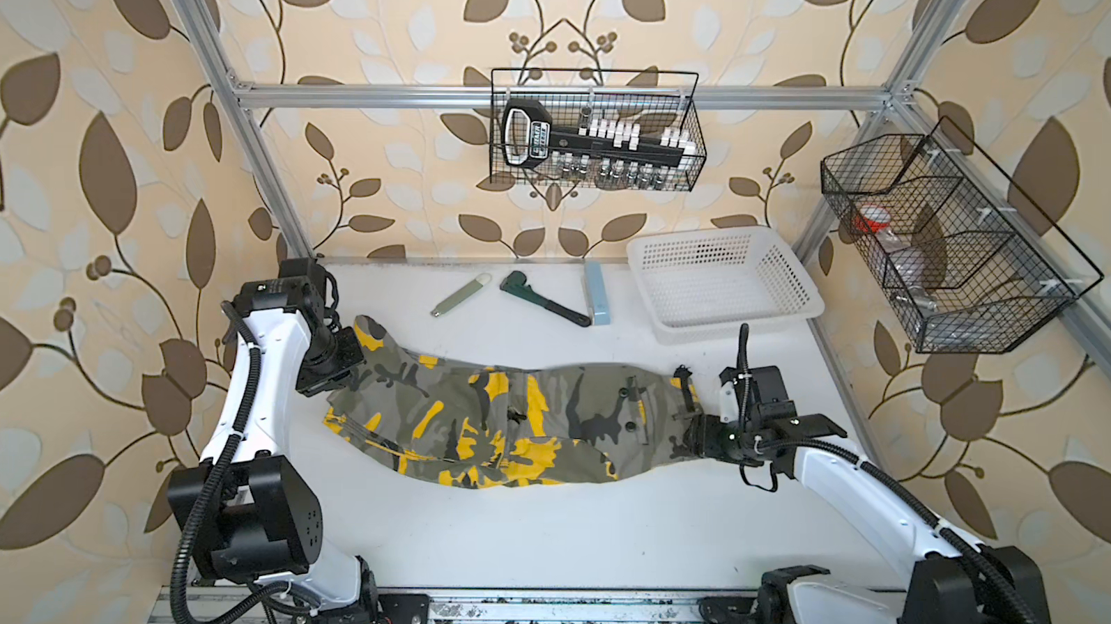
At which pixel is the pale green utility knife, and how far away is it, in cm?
(470, 288), 117.0 cm
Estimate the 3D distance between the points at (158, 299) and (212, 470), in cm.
47.2
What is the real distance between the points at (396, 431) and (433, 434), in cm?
7.2
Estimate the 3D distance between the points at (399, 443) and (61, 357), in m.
0.460
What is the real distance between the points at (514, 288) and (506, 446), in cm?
39.2
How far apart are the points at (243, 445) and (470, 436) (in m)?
0.507
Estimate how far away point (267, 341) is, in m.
0.526
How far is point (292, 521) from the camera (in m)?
0.439
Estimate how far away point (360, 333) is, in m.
0.885
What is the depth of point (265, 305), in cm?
55.8
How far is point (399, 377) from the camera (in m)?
0.928
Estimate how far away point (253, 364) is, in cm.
49.4
